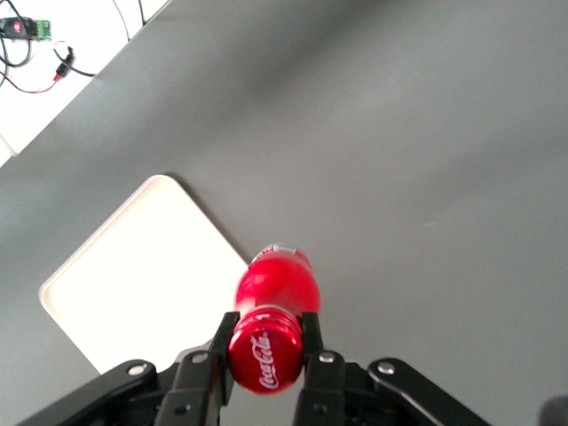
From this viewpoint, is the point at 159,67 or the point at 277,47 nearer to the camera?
the point at 277,47

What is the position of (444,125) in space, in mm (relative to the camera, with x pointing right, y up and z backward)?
(213, 120, -465)

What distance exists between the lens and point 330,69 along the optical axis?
1.573 ft

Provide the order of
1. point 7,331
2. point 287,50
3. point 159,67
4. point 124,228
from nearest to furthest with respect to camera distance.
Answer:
1. point 287,50
2. point 159,67
3. point 124,228
4. point 7,331

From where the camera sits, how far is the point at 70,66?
21.80 inches

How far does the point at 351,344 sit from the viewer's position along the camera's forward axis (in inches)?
21.46

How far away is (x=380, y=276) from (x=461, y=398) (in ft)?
0.760

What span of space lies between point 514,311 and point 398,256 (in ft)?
0.601

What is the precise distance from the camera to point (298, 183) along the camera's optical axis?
1.692ft

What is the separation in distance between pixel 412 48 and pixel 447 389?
50.8 centimetres

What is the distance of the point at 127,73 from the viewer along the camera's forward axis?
536 millimetres

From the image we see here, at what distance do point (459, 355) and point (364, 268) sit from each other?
196mm

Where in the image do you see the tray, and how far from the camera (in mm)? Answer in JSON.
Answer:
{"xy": [133, 275], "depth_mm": 595}

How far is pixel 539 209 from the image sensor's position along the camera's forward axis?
46.1 centimetres

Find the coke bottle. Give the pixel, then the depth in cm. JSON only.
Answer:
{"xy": [275, 285], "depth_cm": 15.8}

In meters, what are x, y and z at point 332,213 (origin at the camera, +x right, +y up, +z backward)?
(0.066, 0.000, -0.514)

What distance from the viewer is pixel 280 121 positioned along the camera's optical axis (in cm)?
50.5

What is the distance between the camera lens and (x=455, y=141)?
466 millimetres

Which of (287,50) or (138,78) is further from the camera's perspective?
(138,78)
